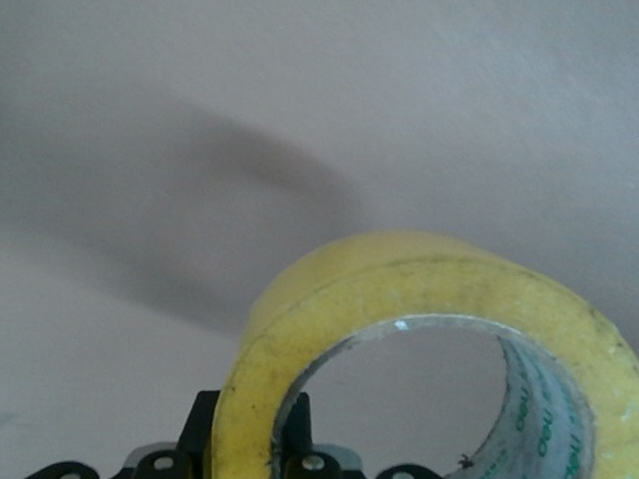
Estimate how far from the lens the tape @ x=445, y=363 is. approx. 32.6 cm
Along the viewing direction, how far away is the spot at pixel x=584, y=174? approx. 28.4 cm
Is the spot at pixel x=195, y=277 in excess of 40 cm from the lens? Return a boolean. false
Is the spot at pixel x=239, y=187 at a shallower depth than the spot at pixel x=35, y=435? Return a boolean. true
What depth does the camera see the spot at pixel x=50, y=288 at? approx. 28.5 cm
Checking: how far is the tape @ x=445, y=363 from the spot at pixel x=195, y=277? approx. 15.8 cm
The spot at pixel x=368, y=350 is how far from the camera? approx. 31.8 cm
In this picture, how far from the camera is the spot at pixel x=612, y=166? approx. 28.3 cm
